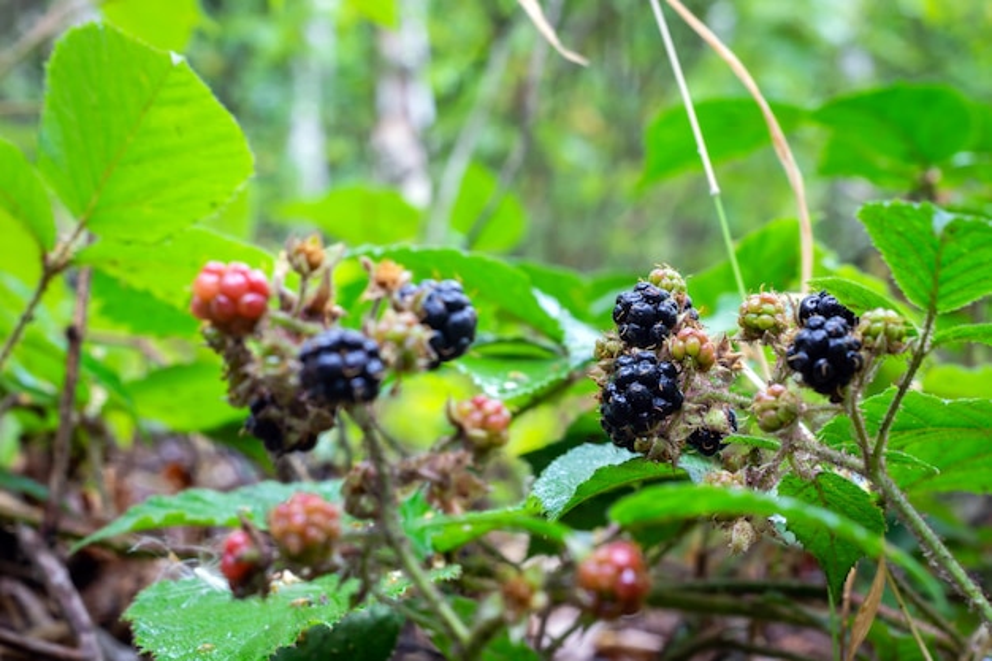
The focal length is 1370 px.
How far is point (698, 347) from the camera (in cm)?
26.9
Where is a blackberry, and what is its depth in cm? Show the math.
Position in the image: (637, 397)
Endpoints: (612, 439), (660, 362)
Size in pixels = √((660 − 612)² + (439 − 362)²) = 91 px
Physical size ≈ 1.8 cm
Distance from the camera = focal length × physical size ÷ size in pixels = 1370 × 1.8 ÷ 91 = 27.1 cm
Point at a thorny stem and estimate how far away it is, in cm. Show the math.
Position in the image: (400, 539)
Endpoints: (352, 412), (460, 647)
Size in pixels = √((460 − 352)² + (647 − 412)²) = 259 px
Physical size ≈ 4.3 cm
Distance from the camera = focal length × physical size ÷ size in pixels = 1370 × 4.3 ÷ 259 = 22.7 cm
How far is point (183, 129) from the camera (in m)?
0.353
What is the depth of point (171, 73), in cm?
34.4
